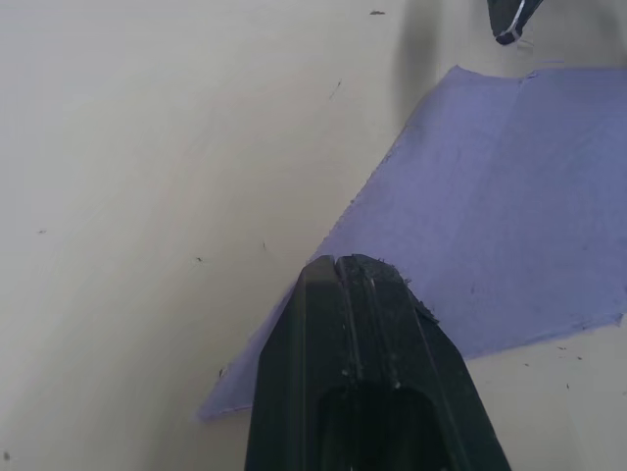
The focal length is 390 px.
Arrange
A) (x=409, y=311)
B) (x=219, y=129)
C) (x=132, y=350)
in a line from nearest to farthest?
(x=409, y=311) → (x=132, y=350) → (x=219, y=129)

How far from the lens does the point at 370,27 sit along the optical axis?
0.144 metres

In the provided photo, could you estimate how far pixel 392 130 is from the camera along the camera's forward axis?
12.7cm

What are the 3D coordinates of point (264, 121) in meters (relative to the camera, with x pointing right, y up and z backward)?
(-0.016, 0.036, -0.123)

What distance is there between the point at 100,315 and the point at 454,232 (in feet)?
0.302

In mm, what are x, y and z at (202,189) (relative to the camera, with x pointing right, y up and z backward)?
(-32, 13, -110)

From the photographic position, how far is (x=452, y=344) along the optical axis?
0.067 m

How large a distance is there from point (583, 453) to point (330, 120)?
4.31 inches

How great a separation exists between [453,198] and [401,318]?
0.054 meters

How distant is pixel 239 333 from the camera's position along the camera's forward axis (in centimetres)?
9.2

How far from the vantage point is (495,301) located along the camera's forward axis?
9.5cm

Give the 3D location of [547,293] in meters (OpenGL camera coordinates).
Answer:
(0.059, -0.015, -0.096)

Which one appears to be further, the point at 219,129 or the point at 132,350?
the point at 219,129

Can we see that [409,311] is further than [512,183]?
No

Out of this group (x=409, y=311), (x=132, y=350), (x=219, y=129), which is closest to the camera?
(x=409, y=311)

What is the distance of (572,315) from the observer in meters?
0.094

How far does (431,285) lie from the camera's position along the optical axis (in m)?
0.097

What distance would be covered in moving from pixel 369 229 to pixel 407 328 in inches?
1.64

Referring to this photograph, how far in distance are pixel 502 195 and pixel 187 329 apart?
0.300 ft

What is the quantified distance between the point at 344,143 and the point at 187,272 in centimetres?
6.2

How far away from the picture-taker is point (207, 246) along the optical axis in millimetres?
103

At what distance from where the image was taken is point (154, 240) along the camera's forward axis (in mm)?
102

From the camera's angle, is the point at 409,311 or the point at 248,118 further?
the point at 248,118
